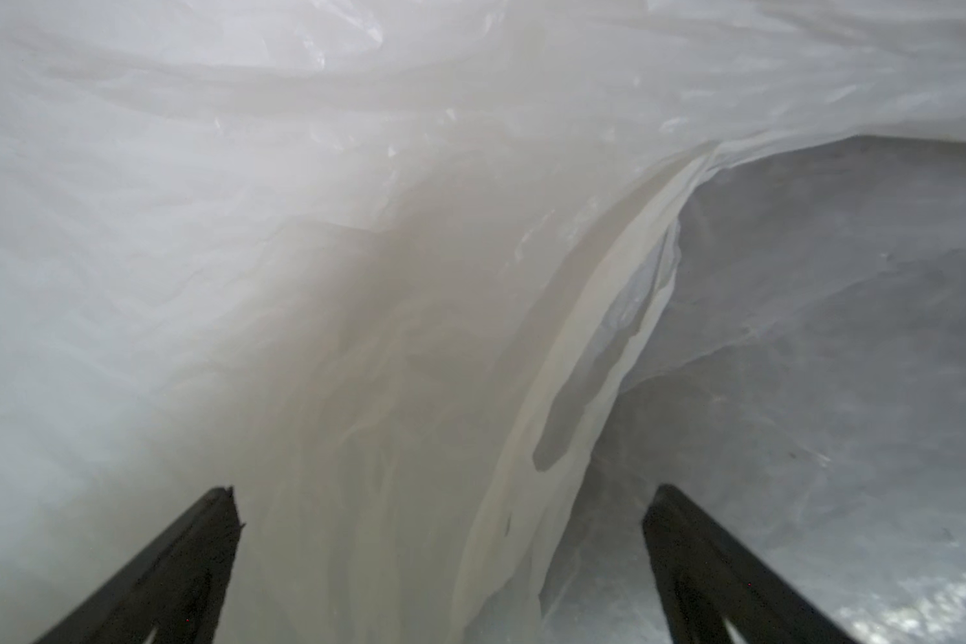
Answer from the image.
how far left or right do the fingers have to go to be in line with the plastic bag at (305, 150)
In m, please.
left by 0.057m
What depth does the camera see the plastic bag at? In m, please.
0.187m
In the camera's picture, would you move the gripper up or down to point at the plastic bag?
up
